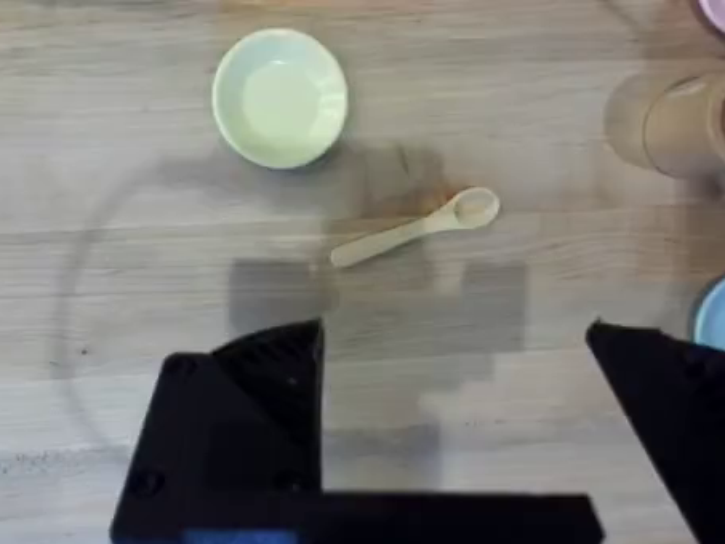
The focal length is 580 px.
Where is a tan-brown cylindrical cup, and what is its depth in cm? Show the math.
Pixel: (711, 119)
Endpoints: (701, 76), (714, 173)
Apparent size = √((714 - 701)² + (173 - 76)²) = 98 px
Real size ≈ 5.6 cm
Distance from the camera = focal length · real size / apparent size = 580 · 5.6 / 98 = 33.1 cm
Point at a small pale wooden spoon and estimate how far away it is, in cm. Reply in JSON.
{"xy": [415, 228], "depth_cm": 36.6}
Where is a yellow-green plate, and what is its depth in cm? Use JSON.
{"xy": [280, 96], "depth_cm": 35.2}
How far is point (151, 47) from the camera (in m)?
0.35
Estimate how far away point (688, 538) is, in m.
0.41
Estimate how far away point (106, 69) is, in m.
0.35
